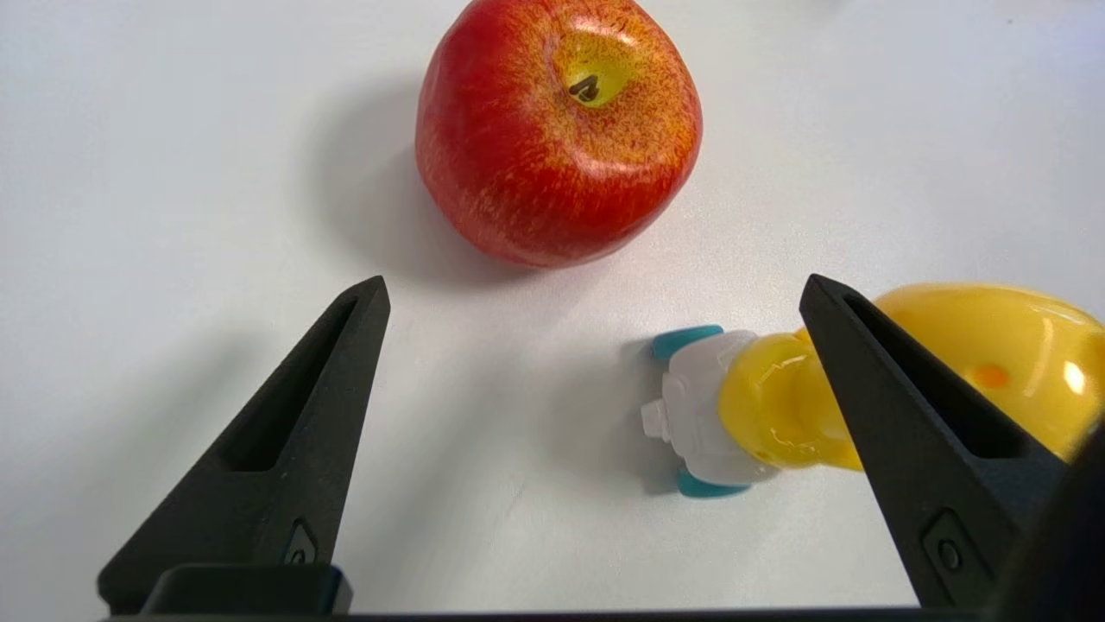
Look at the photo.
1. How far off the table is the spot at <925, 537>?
It's 121 mm up.
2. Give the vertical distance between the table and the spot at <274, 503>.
Its height is 108 mm.
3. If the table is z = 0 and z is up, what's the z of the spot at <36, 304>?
Its height is 0 mm.
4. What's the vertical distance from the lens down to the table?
It's 188 mm up.
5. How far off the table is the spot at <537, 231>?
Its height is 51 mm.
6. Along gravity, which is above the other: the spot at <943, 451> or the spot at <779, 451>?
It's the spot at <943, 451>.
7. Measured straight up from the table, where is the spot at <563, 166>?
It's 67 mm up.
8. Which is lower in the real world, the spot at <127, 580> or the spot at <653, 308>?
The spot at <653, 308> is lower.
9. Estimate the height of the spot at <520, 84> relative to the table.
Its height is 71 mm.
